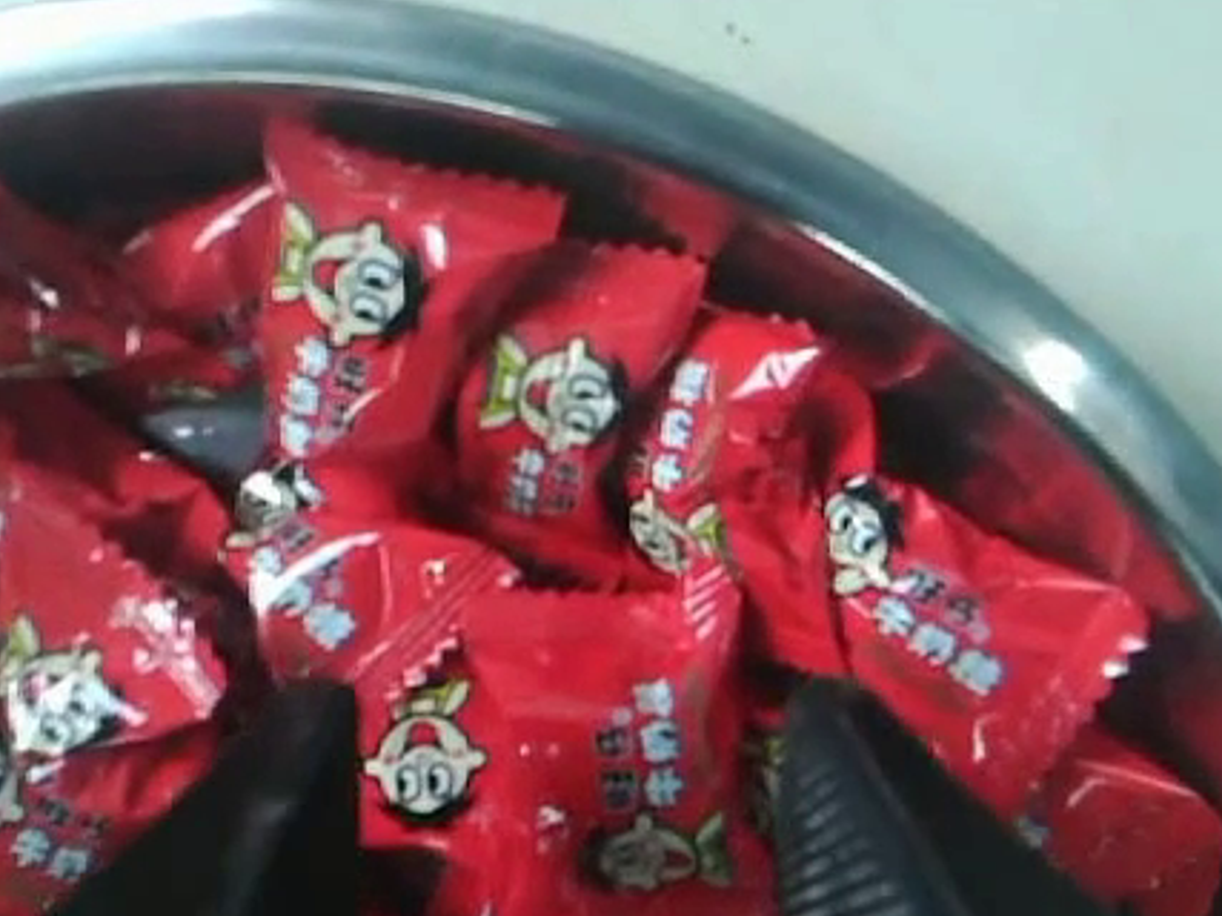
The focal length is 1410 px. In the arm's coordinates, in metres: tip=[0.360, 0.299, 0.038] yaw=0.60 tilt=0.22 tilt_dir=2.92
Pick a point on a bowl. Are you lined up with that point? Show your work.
Bowl: at (130, 95)
Spot straight below the gripper: (613, 638)
Error right in the image: about -0.046 m
Error up in the image: about 0.056 m
Image right, in the arm's axes = (cos(yaw), sin(yaw)) = (cos(0.60), sin(0.60)) = (0.825, 0.565)
Image up, in the arm's axes = (-sin(yaw), cos(yaw)) = (-0.565, 0.825)
Move = error right * image right + error up * image up = -0.046 * (0.825, 0.565) + 0.056 * (-0.565, 0.825) = (-0.070, 0.020) m
Goal = tip + move = (0.360, 0.299) + (-0.070, 0.020) = (0.290, 0.319) m
Length of the move = sqrt((-0.070)^2 + 0.020^2) = 0.073 m
Lined up (within 0.02 m)? 0.073 >= 0.02, so no
